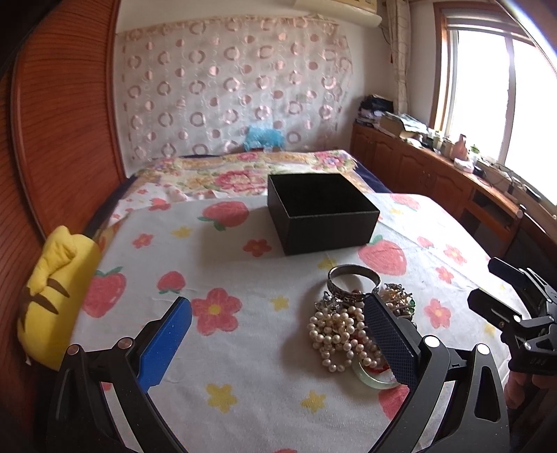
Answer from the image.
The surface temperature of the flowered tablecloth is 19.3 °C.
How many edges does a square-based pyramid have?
Eight edges
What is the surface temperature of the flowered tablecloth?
The surface temperature of the flowered tablecloth is 19.3 °C.
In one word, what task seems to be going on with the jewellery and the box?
Tidying
Give me the depth of the bed located at [244, 171].
47.0 inches
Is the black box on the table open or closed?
It is open.
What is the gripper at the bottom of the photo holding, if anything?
It does not appear to be holding anything.
